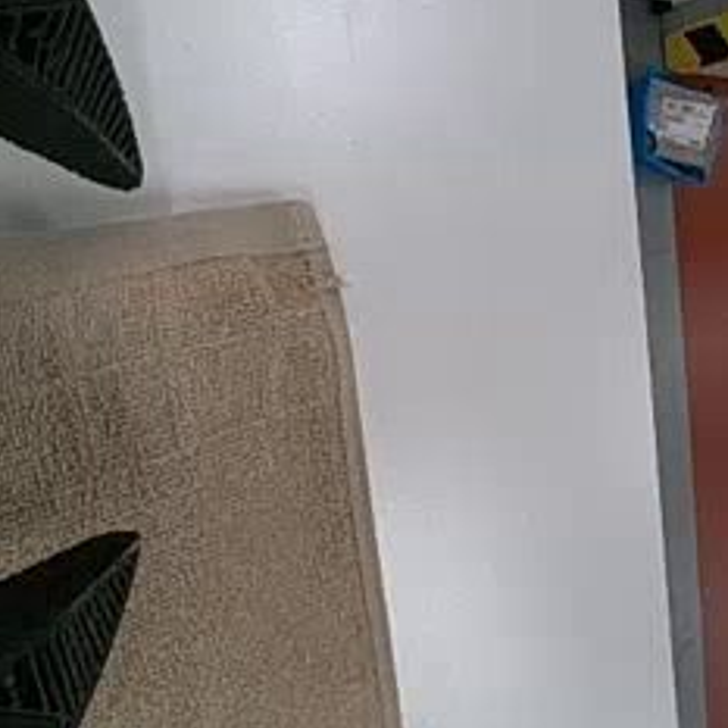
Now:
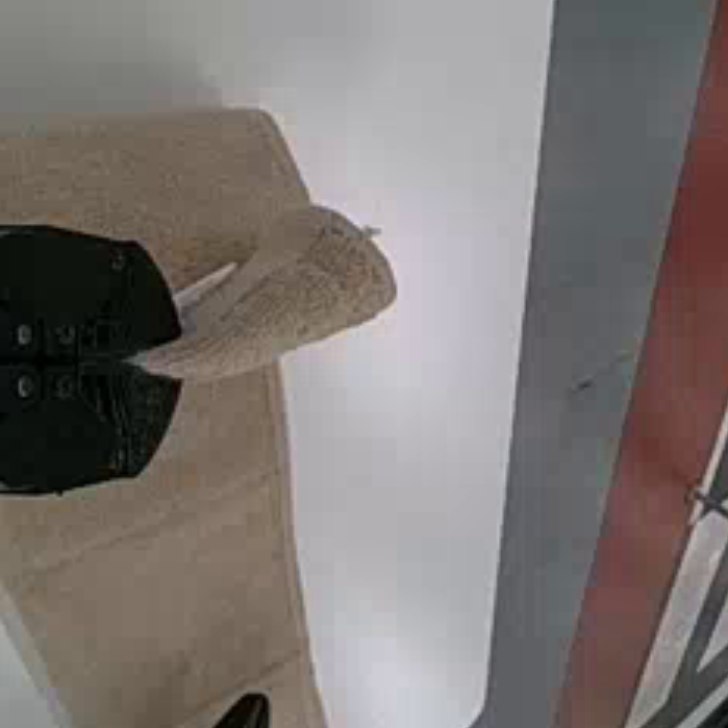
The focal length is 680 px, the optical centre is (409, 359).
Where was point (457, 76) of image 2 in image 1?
[580, 511]
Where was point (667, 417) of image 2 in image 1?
out of view
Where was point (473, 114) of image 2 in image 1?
[599, 543]
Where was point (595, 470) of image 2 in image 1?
out of view
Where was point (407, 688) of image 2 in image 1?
out of view
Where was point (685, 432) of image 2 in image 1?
out of view
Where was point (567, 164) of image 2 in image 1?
hidden
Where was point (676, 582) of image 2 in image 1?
out of view
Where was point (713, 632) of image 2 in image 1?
out of view
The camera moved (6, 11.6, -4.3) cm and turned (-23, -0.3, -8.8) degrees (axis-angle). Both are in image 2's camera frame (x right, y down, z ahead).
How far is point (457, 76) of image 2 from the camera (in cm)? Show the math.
Match in image 1: (580, 511)
Lens distortion: small
Corrected for the turn = (580, 511) rotated by (23, 0.3, 8.8) degrees = (577, 260)
Disparity in y = 260 - 76 = 184 px
Pixels from centre = 260 - 359 = -99 px
Depth = (focal length * move down - pixels from centre * move ahead) / disparity = (680 * 11.6 - (-99) * (-4.3)) / 184 = (7888 - 425.7) / 184 = 7462.3 / 184 = 40.6 cm
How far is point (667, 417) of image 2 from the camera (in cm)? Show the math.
Match in image 1: out of view, so can't triangulate
Depth ≈ 282.9 cm
